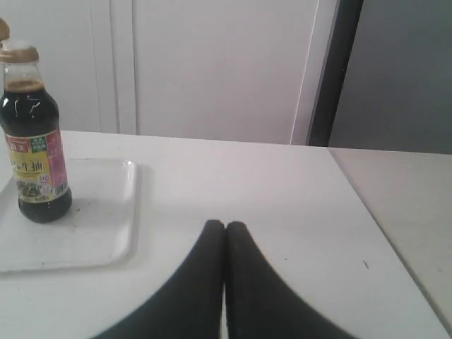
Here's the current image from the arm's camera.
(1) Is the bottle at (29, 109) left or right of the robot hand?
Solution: Left, judging by the image.
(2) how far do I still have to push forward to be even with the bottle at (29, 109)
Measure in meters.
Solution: 0.307 m in the pointing direction.
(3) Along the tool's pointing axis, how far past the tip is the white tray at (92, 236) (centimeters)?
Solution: Looks like 30.5 cm.
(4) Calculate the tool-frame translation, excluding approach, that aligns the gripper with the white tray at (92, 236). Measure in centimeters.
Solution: Move 17.5 cm left and 19.6 cm down.
